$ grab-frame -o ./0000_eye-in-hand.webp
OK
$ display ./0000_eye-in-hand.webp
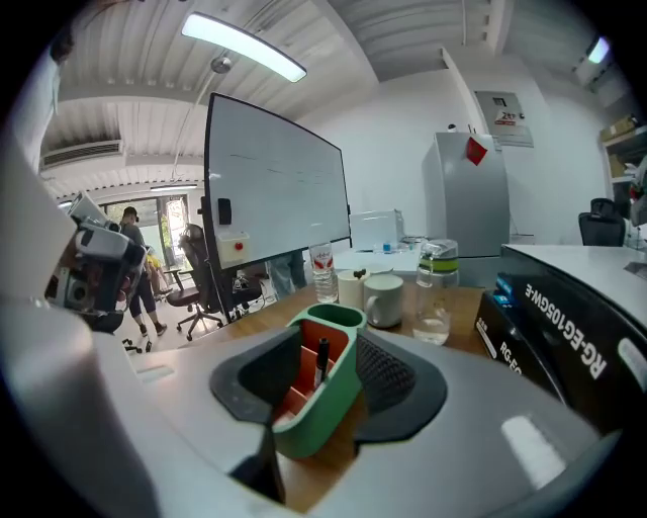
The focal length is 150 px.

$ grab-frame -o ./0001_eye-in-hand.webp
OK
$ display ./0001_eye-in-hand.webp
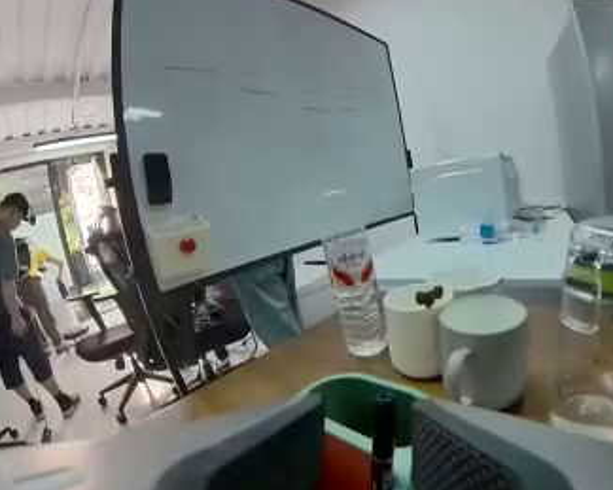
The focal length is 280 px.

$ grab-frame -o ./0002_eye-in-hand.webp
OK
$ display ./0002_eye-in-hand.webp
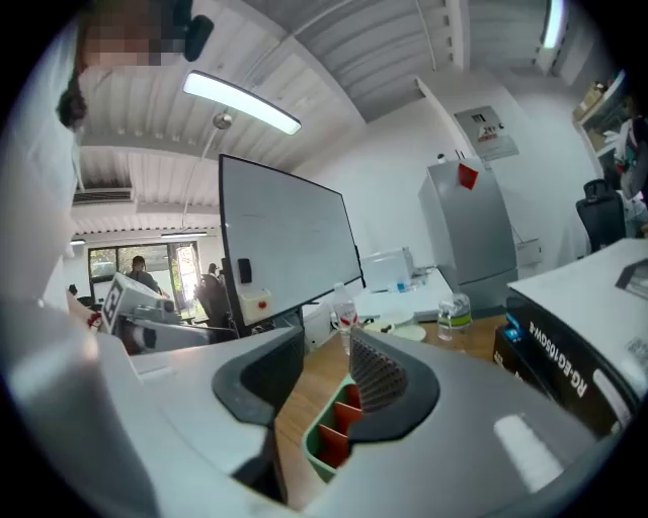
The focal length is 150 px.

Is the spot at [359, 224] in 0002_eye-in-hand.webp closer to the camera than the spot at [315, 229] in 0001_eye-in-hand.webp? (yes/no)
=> no
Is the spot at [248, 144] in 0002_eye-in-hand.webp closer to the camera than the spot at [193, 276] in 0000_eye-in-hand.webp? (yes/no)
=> no
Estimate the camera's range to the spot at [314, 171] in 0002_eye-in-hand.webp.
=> 237.1 cm
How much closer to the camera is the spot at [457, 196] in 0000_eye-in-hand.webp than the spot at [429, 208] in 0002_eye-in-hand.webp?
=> 39.0 cm
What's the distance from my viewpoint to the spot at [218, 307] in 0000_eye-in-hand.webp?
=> 123.3 cm
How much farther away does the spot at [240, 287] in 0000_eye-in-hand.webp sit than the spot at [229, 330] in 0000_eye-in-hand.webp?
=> 94.4 cm
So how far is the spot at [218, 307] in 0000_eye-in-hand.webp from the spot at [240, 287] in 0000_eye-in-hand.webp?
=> 29.1 cm
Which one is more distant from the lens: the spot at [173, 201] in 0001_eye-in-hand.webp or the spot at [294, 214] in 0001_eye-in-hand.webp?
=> the spot at [294, 214] in 0001_eye-in-hand.webp
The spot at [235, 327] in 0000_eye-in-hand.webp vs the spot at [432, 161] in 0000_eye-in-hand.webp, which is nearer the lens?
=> the spot at [235, 327] in 0000_eye-in-hand.webp
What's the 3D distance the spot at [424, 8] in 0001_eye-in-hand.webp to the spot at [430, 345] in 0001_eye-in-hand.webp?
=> 209.8 cm
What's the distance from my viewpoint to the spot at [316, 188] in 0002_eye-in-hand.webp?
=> 128.2 cm
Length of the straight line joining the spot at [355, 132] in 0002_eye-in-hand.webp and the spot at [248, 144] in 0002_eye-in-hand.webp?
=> 167.1 cm
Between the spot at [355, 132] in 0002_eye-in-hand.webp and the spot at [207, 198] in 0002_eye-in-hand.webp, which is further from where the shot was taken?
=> the spot at [207, 198] in 0002_eye-in-hand.webp
